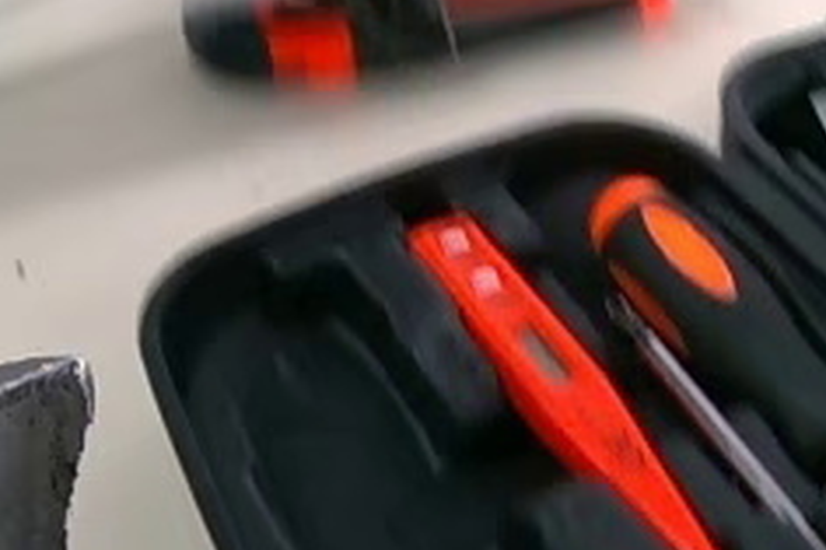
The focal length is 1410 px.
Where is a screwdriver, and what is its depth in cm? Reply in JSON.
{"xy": [670, 264], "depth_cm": 29.8}
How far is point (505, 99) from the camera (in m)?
0.382
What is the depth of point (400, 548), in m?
0.264
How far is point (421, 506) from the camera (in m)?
0.272
